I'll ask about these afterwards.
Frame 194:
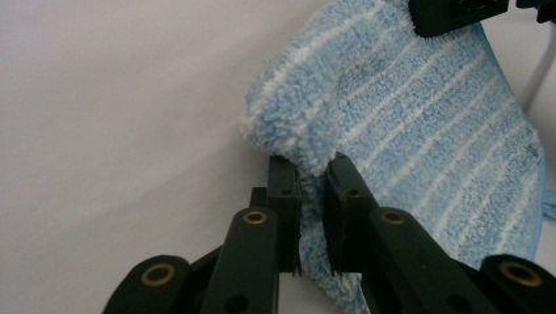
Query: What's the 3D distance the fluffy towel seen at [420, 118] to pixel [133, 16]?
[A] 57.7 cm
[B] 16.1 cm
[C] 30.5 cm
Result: B
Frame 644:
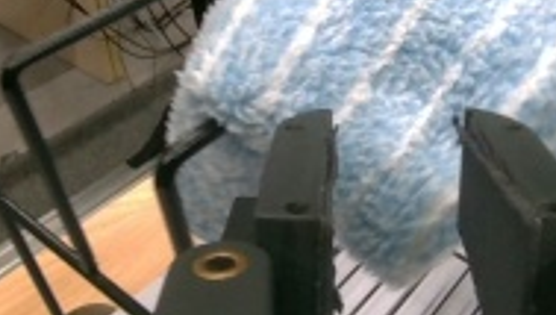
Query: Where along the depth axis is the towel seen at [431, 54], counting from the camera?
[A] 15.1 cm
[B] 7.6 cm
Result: A
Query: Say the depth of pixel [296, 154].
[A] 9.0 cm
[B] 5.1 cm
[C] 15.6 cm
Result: A
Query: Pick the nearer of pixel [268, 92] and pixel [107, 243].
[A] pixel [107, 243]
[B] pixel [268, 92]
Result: B
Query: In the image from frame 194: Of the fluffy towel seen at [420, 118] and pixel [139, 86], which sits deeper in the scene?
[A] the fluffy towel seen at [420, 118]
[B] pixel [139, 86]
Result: A
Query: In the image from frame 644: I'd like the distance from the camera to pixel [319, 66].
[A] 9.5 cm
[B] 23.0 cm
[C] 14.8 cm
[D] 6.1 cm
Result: C
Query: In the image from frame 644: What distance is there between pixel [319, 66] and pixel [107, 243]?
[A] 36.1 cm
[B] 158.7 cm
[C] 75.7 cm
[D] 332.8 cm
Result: A
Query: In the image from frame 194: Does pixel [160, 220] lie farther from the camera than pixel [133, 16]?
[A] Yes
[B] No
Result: B
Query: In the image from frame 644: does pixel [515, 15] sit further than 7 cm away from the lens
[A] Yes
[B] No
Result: A
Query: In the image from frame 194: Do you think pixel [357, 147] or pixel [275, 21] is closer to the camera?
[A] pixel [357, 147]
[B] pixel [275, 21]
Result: A
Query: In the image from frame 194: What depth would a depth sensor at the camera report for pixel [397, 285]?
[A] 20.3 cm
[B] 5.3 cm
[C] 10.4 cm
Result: B
